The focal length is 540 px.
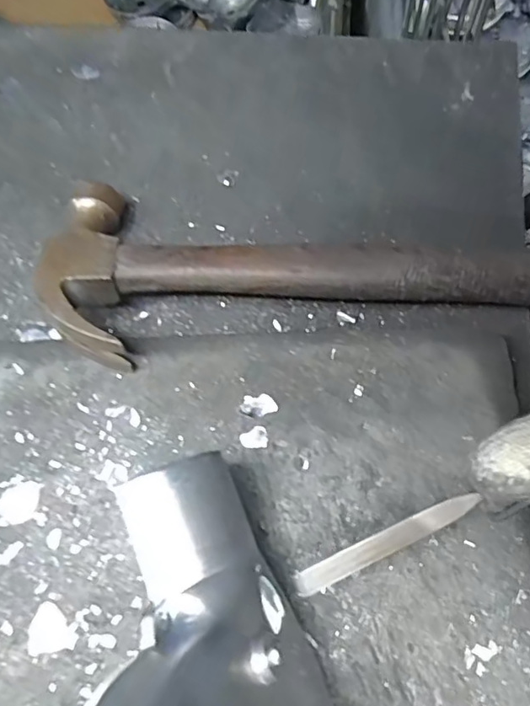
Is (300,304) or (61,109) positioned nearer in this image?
(300,304)

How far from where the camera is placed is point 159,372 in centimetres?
30.3

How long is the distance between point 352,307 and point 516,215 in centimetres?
12.6

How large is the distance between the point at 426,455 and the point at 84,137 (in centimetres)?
31.9

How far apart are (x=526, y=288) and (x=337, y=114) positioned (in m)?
0.182

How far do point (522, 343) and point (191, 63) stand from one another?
30.9 centimetres

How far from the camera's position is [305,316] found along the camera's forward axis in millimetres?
340

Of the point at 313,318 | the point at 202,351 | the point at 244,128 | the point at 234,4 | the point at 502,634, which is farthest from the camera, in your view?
the point at 234,4

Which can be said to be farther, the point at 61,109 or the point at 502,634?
the point at 61,109

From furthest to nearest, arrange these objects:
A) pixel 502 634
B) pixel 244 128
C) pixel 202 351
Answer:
1. pixel 244 128
2. pixel 202 351
3. pixel 502 634

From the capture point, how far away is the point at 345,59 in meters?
0.399

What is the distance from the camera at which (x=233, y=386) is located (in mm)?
297

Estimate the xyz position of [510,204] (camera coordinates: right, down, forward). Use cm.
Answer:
(16.3, -9.9, 35.0)

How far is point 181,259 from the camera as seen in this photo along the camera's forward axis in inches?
12.41

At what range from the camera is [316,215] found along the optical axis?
1.178ft

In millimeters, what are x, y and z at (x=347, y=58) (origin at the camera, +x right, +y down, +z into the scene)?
(62, -220, 399)

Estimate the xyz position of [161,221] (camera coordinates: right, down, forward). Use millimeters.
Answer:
(-69, -89, 370)

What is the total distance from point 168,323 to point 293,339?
87 millimetres

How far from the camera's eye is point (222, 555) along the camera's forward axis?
213 millimetres

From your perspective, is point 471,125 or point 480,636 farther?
point 471,125

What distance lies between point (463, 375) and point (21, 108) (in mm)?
362

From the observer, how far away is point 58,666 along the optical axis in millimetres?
263

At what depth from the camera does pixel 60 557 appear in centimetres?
27.7
